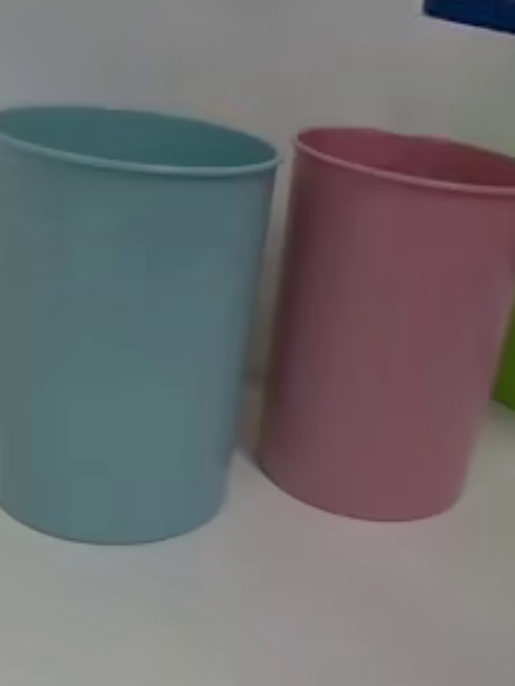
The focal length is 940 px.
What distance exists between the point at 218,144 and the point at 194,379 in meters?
0.16

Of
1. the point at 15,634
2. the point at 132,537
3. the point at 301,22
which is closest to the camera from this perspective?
the point at 15,634

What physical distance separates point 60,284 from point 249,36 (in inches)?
9.88

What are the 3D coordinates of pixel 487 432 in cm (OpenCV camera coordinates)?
(17.1, 6.7, 68.8)

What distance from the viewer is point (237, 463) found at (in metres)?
0.61

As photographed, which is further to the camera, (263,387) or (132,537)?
(263,387)

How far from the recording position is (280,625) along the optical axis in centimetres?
46.1

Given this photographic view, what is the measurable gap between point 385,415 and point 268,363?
0.09m

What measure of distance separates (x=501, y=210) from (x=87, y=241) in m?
0.21

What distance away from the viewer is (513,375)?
713 millimetres

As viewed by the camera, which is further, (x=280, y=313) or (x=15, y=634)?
(x=280, y=313)

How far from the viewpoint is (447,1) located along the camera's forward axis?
43.8cm

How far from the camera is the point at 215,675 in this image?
16.65 inches

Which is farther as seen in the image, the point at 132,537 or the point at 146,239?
the point at 132,537

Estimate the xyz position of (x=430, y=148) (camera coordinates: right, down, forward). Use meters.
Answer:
(0.113, -0.126, 0.618)

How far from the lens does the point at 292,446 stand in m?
0.57

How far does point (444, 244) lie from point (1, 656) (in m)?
0.29

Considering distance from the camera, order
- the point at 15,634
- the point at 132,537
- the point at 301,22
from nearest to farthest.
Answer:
the point at 15,634 < the point at 132,537 < the point at 301,22

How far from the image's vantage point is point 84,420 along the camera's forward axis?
0.47 meters

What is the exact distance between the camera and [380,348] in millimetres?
511

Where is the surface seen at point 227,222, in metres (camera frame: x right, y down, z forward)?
(-0.014, -0.057, 0.452)

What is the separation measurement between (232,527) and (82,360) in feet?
0.47

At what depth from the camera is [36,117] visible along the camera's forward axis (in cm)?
53.1
